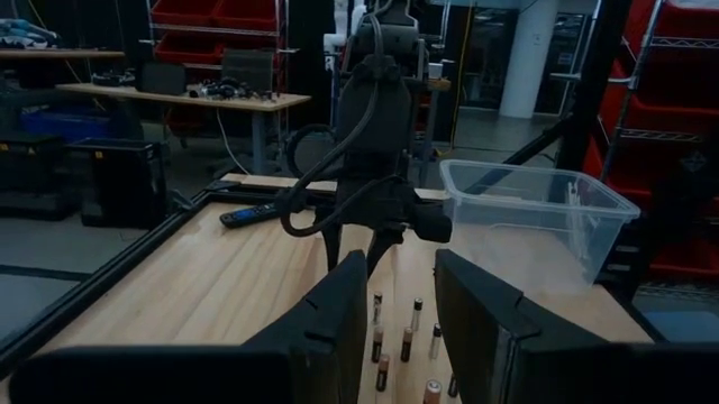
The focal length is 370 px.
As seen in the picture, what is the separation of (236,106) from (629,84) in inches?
83.88

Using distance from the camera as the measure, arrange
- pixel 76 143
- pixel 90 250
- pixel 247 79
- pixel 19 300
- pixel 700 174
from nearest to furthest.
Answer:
pixel 700 174, pixel 19 300, pixel 90 250, pixel 76 143, pixel 247 79

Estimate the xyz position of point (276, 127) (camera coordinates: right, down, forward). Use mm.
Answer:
(-706, -648, 3025)

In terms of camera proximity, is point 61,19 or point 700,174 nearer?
point 700,174

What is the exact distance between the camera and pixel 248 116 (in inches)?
118.77

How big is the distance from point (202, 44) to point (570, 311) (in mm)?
3692

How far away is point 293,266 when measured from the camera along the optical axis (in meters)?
0.570

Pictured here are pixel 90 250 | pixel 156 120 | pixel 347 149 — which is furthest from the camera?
pixel 156 120

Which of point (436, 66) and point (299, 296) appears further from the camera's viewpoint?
point (436, 66)

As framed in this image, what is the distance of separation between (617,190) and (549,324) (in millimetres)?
1698

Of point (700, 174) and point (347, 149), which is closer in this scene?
point (347, 149)

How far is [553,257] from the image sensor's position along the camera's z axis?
1.729 ft

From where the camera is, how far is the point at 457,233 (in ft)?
1.719

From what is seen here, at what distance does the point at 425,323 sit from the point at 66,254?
230.4cm

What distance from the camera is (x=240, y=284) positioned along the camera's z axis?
52.2 centimetres

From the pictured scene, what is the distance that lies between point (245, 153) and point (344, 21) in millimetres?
1502

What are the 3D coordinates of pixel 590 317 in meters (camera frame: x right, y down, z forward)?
(0.320, 0.157, 0.504)

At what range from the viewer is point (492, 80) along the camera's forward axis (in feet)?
16.695

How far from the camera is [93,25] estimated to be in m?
3.884

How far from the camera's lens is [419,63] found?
0.359 metres

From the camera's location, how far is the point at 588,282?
0.543 meters

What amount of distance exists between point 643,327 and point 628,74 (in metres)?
1.231

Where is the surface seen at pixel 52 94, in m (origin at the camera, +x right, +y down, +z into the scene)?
(-2.485, -0.887, 2.888)
